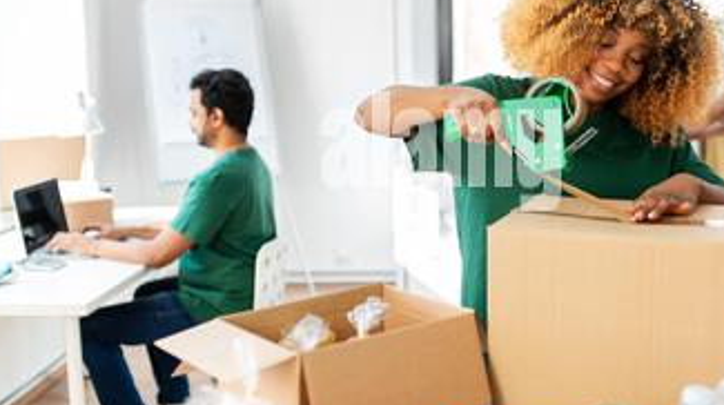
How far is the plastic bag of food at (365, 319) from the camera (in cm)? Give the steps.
Opposite edges: (368, 296), (368, 336)
True span ≈ 5.1 cm
Apparent span = 336 − 296 = 40 px
Focal length ≈ 920 px
Distance = focal length × true span / apparent span = 920 × 5.1 / 40 = 117.3 cm
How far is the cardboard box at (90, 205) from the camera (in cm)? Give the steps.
Opposite edges: (63, 204), (114, 204)
True span ≈ 17.4 cm
Apparent span = 114 − 63 = 51 px
Distance = focal length × true span / apparent span = 920 × 17.4 / 51 = 313.9 cm
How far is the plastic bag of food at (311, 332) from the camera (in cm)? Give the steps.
Opposite edges: (284, 345), (329, 323)
True span ≈ 5.9 cm
Apparent span = √((329 − 284)² + (345 − 323)²) = 50 px
Distance = focal length × true span / apparent span = 920 × 5.9 / 50 = 108.6 cm
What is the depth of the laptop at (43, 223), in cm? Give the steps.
Opposite edges: (35, 183), (53, 268)
True span ≈ 26.0 cm
Apparent span = √((53 − 35)² + (268 − 183)²) = 87 px
Distance = focal length × true span / apparent span = 920 × 26.0 / 87 = 274.9 cm
